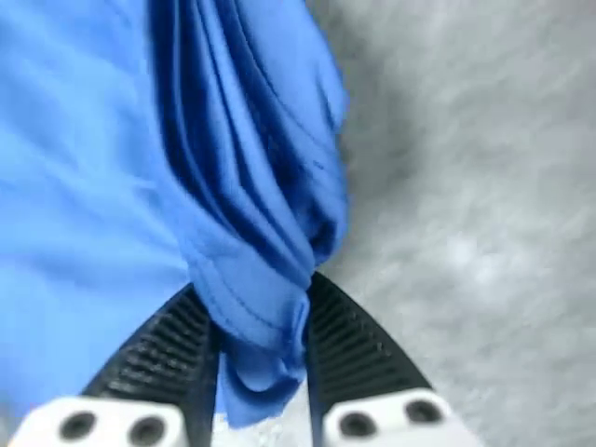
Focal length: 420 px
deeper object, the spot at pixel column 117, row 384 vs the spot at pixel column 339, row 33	spot at pixel column 339, row 33
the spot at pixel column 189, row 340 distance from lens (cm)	9.8
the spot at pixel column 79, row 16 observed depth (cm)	13.1
